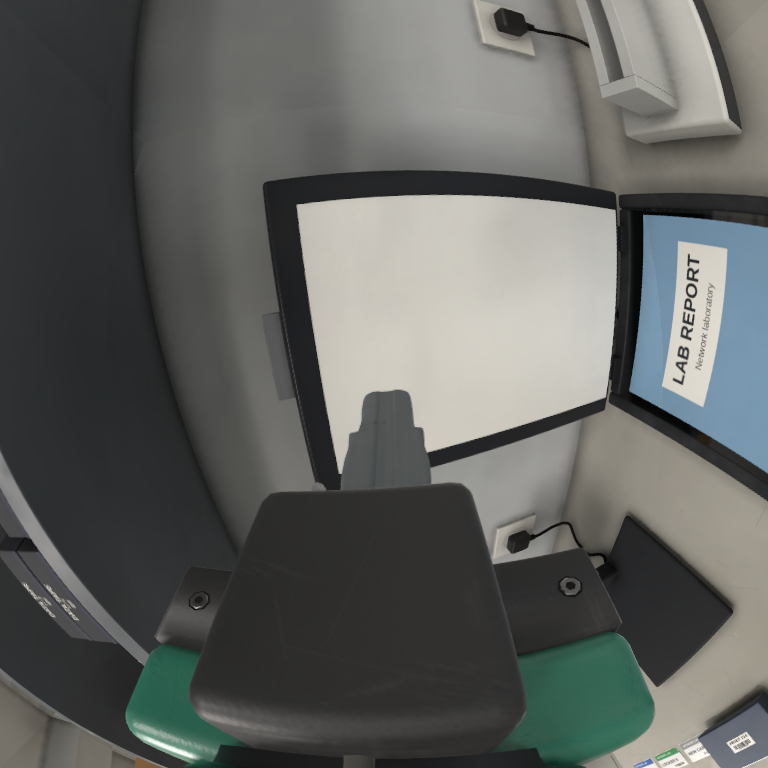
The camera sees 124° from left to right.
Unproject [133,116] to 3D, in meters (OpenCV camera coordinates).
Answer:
(-0.272, -0.290, 0.239)

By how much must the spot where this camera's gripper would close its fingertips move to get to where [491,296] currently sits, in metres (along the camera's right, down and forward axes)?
(0.091, -0.086, 0.123)

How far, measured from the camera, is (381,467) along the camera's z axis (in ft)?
0.356

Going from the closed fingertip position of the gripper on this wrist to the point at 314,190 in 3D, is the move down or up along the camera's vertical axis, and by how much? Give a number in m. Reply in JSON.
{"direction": "up", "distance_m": 0.149}

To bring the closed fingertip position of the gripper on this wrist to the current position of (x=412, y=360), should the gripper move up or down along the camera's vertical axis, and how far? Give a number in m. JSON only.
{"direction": "up", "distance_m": 0.030}

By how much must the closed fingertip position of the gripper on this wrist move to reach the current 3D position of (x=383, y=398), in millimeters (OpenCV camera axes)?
(-2, -4, -11)

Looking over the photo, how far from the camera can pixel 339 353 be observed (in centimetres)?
27.1

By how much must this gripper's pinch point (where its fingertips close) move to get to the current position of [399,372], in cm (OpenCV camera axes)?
(1.1, -2.0, 12.3)

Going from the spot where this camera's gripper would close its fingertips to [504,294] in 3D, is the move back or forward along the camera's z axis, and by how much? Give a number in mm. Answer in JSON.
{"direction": "forward", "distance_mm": 126}

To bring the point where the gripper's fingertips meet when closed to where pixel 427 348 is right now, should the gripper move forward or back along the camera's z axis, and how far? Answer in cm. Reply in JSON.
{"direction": "forward", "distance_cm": 12.3}

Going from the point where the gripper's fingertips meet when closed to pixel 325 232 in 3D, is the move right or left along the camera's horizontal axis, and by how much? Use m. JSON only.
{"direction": "left", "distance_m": 0.044}

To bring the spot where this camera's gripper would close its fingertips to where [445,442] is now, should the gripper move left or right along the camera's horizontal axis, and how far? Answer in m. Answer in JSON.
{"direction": "right", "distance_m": 0.056}

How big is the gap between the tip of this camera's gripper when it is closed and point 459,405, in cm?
16.6

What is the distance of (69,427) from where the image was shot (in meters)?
0.161

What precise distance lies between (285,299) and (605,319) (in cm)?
33.4

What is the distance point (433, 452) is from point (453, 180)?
0.242 meters

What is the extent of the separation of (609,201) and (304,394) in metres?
0.369

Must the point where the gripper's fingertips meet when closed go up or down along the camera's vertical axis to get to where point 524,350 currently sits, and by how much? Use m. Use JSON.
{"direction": "up", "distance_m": 0.043}

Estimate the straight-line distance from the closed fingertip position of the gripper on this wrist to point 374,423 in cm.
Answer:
3.4

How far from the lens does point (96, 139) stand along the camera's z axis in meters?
0.181
